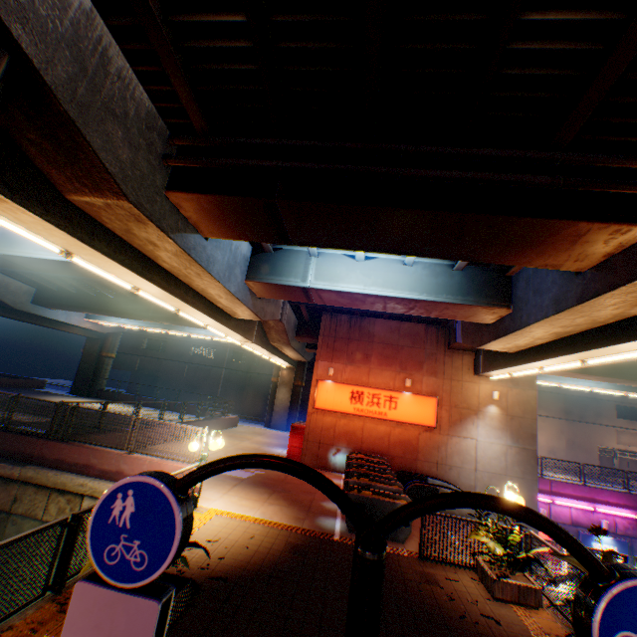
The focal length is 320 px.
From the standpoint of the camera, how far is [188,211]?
7773 millimetres

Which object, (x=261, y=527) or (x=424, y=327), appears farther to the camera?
(x=424, y=327)

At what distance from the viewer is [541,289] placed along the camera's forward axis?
921 centimetres

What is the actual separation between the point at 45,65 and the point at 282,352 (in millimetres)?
22440

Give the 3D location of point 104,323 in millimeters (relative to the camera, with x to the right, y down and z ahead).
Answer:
(-22350, 570, 33188)

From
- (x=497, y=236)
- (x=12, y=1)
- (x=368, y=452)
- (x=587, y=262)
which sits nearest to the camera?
(x=12, y=1)

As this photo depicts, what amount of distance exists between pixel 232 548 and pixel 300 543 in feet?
5.89

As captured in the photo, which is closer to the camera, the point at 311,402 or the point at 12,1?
the point at 12,1

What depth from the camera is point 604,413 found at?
38812mm

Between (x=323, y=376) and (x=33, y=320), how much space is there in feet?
88.1

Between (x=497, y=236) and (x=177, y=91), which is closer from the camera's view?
(x=177, y=91)

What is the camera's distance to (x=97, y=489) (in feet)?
33.6

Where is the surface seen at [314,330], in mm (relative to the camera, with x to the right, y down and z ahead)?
(-323, 898, 23000)

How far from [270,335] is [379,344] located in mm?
7166

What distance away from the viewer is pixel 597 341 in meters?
8.79

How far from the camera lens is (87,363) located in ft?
114

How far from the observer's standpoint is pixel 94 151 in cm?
520

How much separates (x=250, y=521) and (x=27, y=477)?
307 inches

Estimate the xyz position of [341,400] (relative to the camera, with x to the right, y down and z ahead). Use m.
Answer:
(1.32, 4.64, 18.02)

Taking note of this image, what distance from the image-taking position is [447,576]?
25.7 feet

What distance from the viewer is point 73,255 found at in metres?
7.57

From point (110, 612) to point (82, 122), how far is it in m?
6.14

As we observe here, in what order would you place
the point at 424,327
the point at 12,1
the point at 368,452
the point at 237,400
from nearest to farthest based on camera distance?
the point at 12,1 < the point at 368,452 < the point at 424,327 < the point at 237,400
